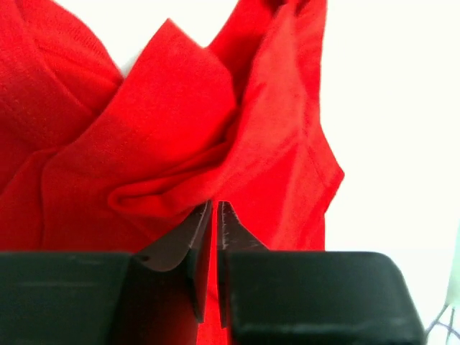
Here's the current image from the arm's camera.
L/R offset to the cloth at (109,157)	4.8 cm left
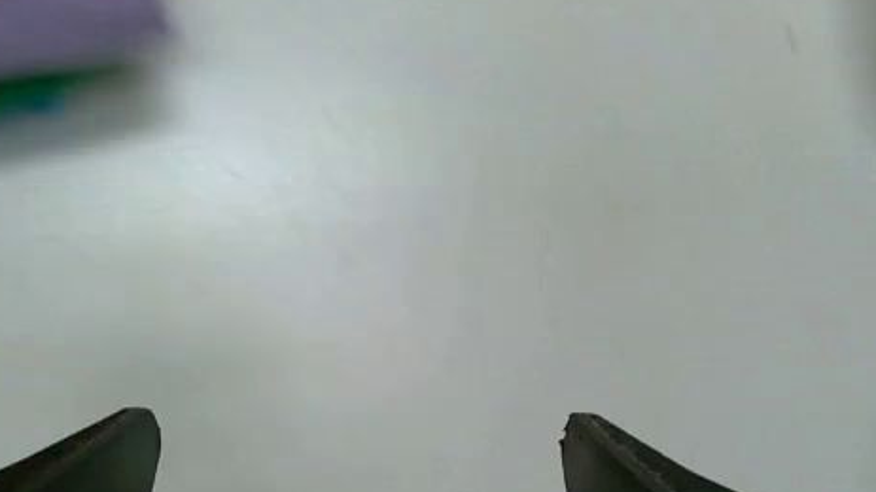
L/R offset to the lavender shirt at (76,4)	11.2 cm left
